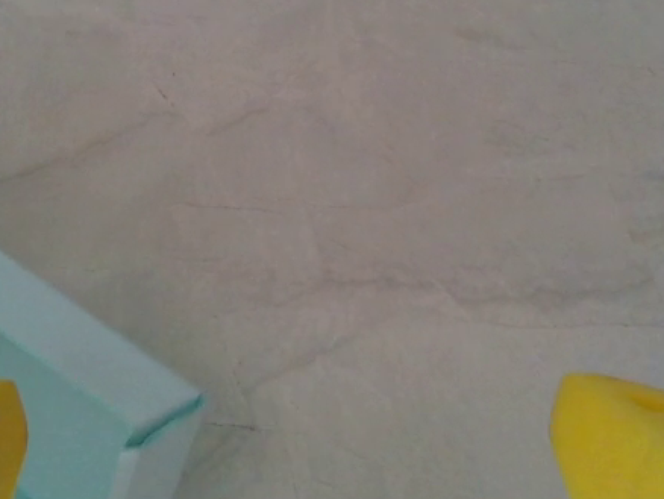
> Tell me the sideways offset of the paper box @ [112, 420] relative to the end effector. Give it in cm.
Left by 5.5 cm
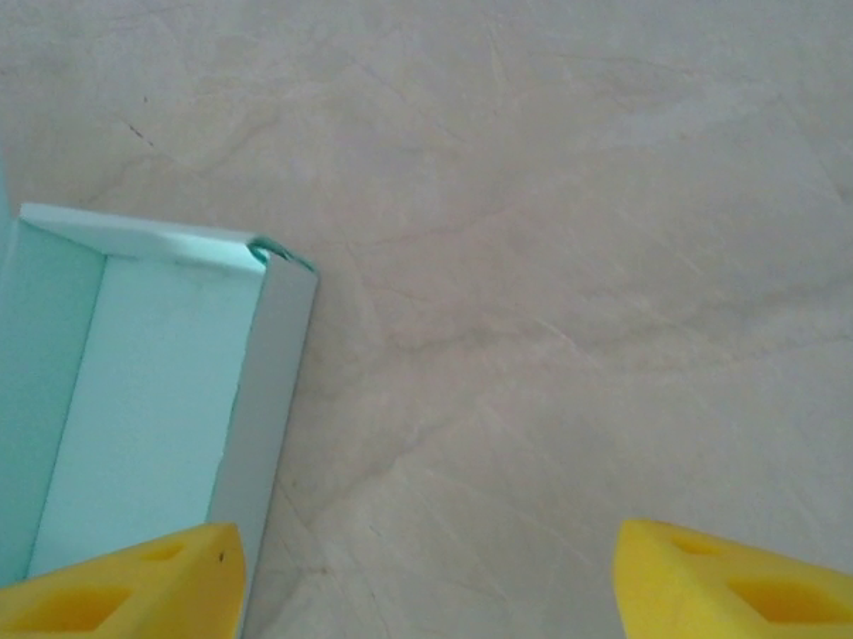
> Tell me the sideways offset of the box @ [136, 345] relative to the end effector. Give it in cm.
Left by 11.6 cm
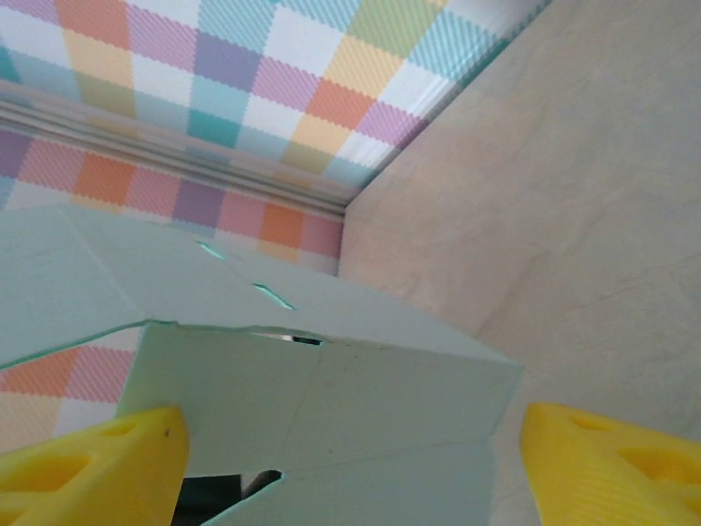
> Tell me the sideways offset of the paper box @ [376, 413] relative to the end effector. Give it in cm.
Right by 0.8 cm
